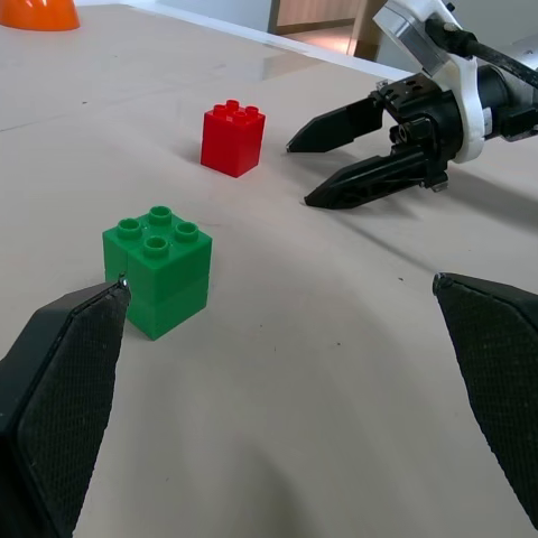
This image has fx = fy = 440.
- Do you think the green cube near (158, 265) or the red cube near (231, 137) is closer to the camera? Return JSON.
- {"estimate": "green cube"}
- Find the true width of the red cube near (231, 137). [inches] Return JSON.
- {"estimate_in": 1.6}
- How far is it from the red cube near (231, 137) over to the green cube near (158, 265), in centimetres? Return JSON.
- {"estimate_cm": 15.3}
